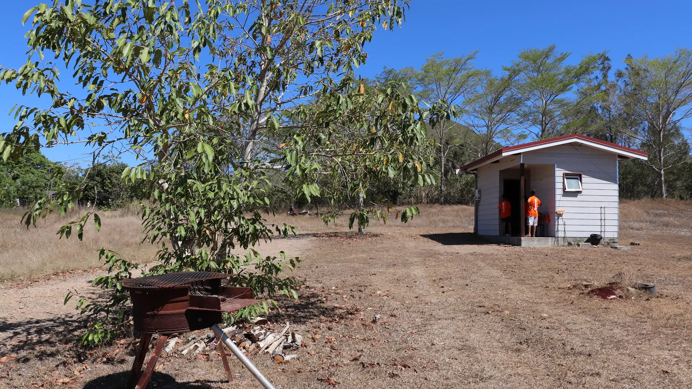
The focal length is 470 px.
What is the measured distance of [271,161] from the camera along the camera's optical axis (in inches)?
189

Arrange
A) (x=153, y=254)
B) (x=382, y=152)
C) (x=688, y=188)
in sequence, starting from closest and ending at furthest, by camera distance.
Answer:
(x=382, y=152) → (x=153, y=254) → (x=688, y=188)

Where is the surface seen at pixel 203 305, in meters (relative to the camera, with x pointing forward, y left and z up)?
(3.09, 0.93, -0.73)

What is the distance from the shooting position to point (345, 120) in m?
5.54

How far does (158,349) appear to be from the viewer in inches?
123

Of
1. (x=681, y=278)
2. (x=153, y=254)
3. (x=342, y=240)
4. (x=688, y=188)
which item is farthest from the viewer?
(x=688, y=188)

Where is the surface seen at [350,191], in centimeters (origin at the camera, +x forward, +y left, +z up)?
(492, -4, 3)

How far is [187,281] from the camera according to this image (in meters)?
3.10

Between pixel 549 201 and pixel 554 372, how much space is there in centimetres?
1200

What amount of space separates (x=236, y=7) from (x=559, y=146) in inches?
478

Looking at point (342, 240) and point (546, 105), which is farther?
point (546, 105)

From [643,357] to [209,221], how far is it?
4246mm

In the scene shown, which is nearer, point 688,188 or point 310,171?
point 310,171

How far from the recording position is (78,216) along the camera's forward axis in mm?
16234

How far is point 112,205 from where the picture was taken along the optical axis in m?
5.88

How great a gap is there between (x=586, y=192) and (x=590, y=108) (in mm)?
35043

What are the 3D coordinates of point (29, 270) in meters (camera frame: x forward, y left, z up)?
(9.74, 6.56, -1.57)

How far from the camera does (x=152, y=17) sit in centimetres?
388

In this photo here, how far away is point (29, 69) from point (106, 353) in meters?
2.78

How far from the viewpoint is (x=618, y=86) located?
43.0 meters

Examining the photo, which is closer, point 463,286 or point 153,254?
point 463,286

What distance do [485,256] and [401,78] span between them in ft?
27.5

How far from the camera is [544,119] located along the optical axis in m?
42.3
